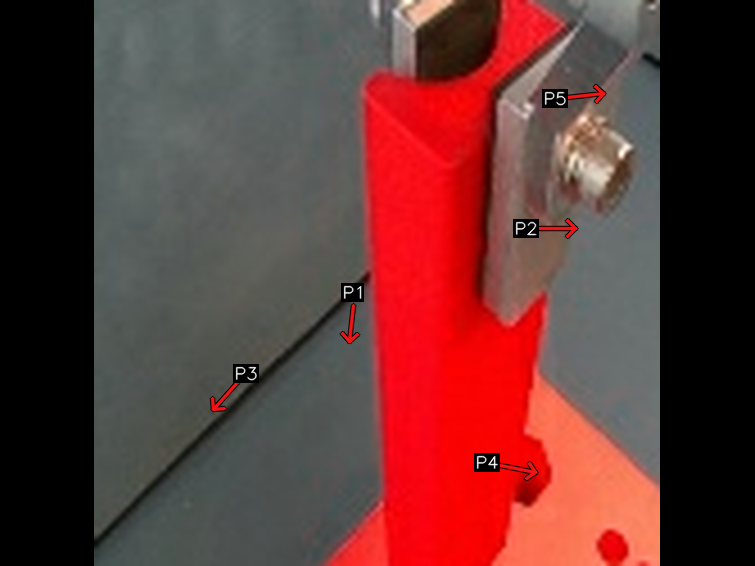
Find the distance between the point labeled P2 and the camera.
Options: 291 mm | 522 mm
522 mm
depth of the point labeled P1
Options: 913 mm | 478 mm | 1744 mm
478 mm
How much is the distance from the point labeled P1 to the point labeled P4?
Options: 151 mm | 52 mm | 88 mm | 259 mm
151 mm
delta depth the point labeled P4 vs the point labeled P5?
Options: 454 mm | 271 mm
271 mm
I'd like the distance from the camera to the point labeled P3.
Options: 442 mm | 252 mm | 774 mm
442 mm
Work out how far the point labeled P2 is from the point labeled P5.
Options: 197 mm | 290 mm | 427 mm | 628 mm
427 mm
